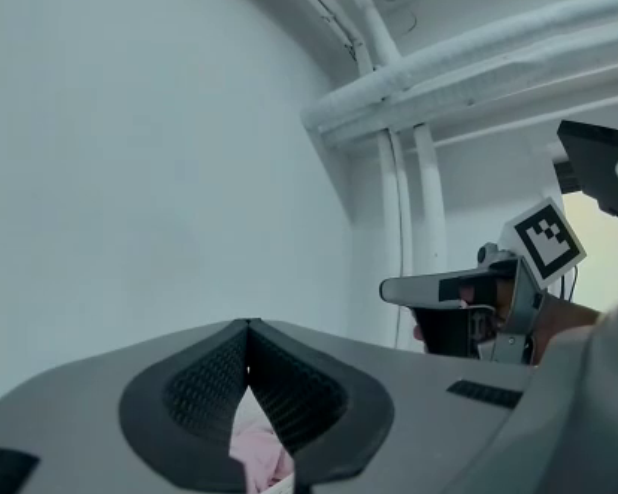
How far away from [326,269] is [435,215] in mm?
543

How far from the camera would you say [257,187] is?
0.77 m

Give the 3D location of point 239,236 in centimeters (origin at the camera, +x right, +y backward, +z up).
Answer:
(-22.1, -70.3, 3.1)

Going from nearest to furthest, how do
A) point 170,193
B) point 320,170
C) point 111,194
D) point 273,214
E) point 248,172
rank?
point 111,194 < point 170,193 < point 248,172 < point 273,214 < point 320,170

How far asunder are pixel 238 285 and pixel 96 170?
524 millimetres

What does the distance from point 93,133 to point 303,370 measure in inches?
24.85

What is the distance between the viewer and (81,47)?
0.24m

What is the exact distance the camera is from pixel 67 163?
0.954 feet

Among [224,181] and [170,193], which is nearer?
[170,193]

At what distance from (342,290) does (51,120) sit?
53.44 inches

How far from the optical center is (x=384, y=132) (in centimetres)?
109.7

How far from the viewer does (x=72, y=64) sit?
0.793ft

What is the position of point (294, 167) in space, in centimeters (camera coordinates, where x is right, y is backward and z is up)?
(-5.3, -95.2, 34.5)

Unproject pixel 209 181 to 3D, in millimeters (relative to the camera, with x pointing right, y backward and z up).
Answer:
(-293, -607, 195)

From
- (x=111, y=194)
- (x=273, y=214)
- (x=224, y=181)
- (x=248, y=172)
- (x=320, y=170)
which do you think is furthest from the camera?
(x=320, y=170)

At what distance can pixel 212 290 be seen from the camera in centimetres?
62.1

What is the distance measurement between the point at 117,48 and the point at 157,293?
2.342ft

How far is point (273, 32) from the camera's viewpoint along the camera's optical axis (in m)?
0.89

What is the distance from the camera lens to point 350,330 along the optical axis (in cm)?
135.2

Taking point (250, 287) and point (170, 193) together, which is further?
point (250, 287)

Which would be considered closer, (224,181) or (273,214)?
(224,181)

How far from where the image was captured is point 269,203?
817 millimetres

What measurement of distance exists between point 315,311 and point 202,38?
4.062ft
